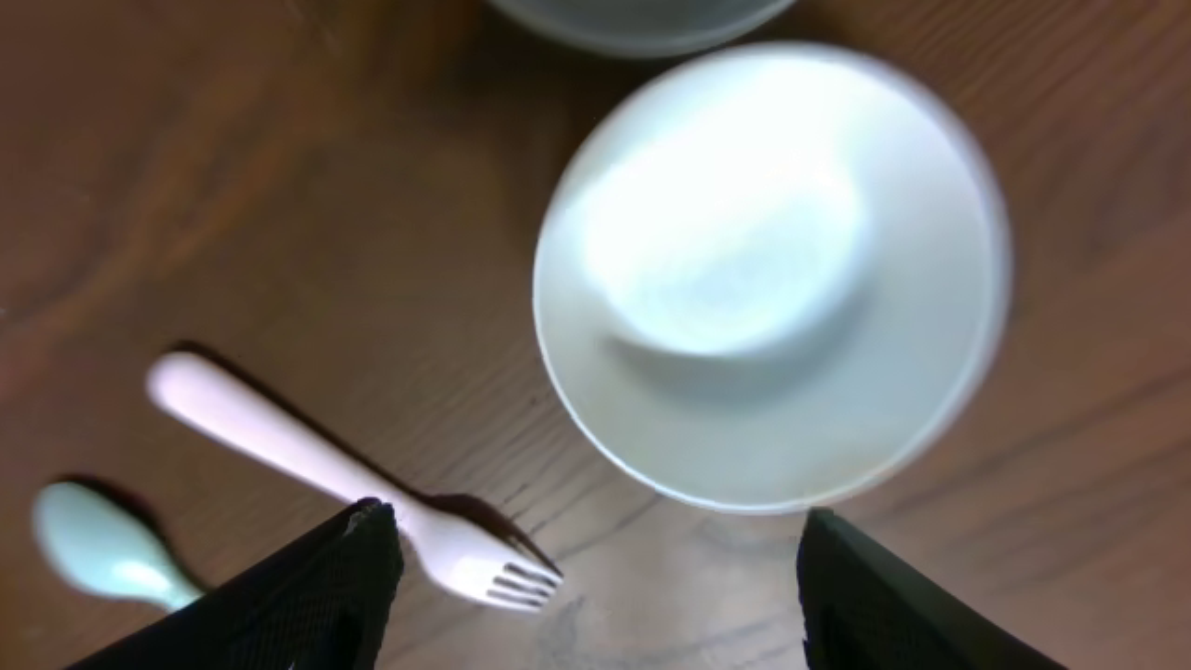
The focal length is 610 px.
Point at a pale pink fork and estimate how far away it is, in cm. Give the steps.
Position in the image: (319, 473)
Edge pixels: (154, 367), (542, 606)
Size in pixels = √((542 - 154)² + (606 - 367)²) = 456 px
Physical size ≈ 16.1 cm
Depth = focal length × physical size / size in pixels = 610 × 16.1 / 456 = 21.5 cm
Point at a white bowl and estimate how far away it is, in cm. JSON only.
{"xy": [773, 270], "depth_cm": 19.8}
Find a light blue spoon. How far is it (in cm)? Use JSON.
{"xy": [93, 546], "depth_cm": 21.5}
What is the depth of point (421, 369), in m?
0.208
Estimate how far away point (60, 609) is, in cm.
22.8
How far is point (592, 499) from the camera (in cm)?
21.7
